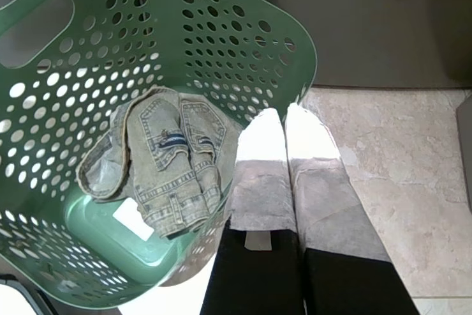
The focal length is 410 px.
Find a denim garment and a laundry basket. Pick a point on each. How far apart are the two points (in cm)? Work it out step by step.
Denim garment: at (163, 155), depth ≈ 62.2 cm
Laundry basket: at (172, 29), depth ≈ 60.6 cm
Difference across the image ≈ 18.8 cm
Depth difference = 62.2 − 60.6 = 1.6 cm
Straight-line distance = √(difference across the image² + depth difference²) = √(18.8² + 1.6²) = 18.9 cm
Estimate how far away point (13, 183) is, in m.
0.518
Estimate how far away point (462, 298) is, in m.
0.702
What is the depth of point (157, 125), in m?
0.638
